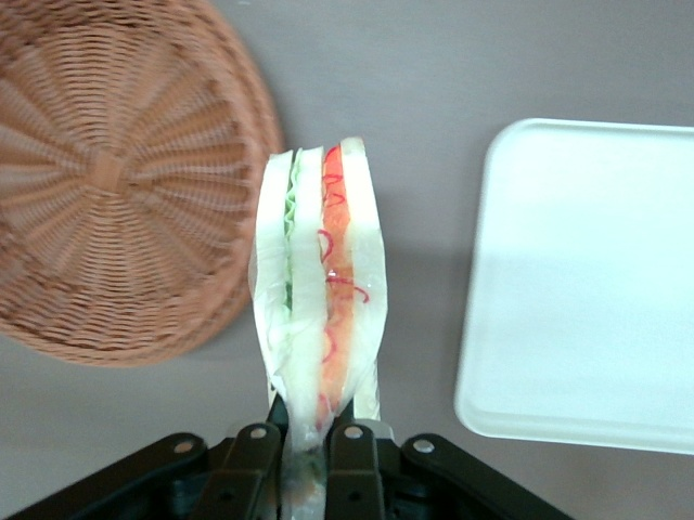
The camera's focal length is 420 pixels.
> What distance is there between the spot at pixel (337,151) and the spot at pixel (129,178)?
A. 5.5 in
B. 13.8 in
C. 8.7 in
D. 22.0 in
C
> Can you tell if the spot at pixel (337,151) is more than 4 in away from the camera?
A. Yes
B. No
A
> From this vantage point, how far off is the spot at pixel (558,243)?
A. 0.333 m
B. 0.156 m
A
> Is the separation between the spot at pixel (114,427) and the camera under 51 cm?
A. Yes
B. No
A
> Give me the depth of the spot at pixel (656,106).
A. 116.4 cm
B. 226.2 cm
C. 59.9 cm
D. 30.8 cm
D
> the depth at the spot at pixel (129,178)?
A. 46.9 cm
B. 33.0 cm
B
